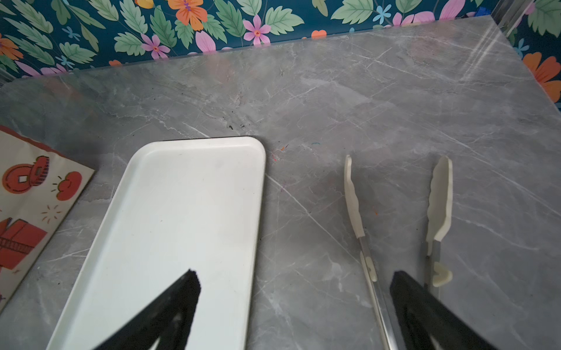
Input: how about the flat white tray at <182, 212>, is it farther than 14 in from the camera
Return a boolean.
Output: false
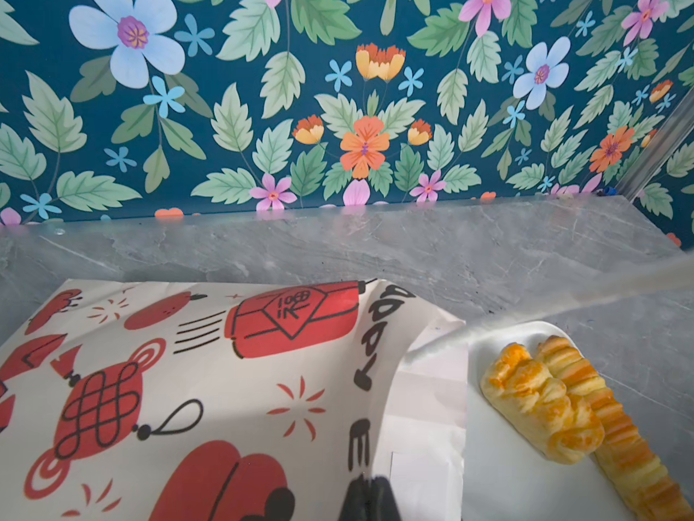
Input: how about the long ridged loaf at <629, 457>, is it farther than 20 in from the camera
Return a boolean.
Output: false
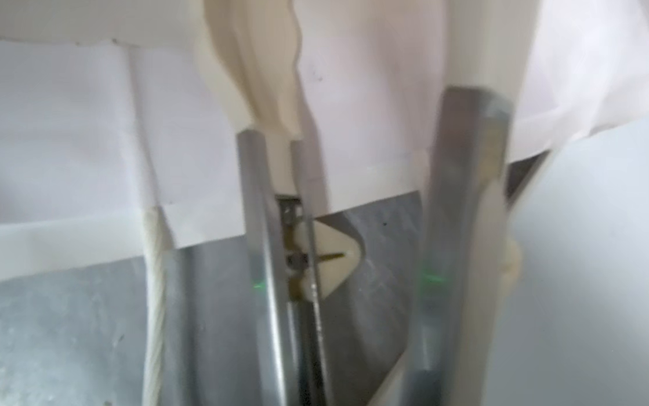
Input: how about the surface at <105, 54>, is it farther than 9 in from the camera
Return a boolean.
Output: false
